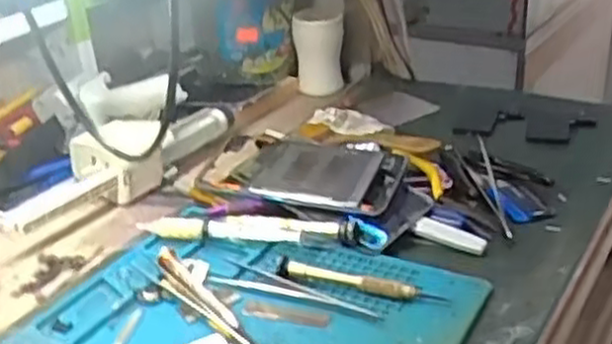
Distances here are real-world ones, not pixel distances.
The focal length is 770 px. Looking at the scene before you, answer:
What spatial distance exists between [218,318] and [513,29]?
3.538 ft

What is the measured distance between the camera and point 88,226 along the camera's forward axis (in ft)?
1.977

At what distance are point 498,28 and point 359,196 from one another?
916 mm

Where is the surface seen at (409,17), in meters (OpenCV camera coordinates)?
(0.209, -0.311, 1.551)

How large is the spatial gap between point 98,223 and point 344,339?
0.249m

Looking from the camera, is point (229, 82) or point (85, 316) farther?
point (229, 82)

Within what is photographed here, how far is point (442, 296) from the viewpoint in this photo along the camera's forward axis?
19.08 inches

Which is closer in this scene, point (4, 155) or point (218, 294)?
point (218, 294)

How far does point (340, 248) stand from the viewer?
54.1 centimetres

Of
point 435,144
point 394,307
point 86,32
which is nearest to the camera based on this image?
point 394,307

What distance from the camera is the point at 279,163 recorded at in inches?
24.44

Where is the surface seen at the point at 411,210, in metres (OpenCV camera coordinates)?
(0.077, 0.028, 0.558)

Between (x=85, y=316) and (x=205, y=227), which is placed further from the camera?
(x=205, y=227)

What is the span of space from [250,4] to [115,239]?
0.306 metres

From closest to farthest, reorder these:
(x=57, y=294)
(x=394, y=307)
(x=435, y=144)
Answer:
(x=394, y=307)
(x=57, y=294)
(x=435, y=144)

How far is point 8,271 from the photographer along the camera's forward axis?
1.858ft

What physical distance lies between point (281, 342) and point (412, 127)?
341 millimetres

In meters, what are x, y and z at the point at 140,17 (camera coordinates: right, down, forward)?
(-0.159, -0.150, 0.752)

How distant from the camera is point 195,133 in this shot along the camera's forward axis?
2.265ft

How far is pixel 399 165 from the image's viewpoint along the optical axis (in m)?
0.597

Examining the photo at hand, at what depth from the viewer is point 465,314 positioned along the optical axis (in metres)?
0.467

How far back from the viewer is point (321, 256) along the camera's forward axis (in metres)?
0.540

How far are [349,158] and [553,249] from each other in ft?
0.560
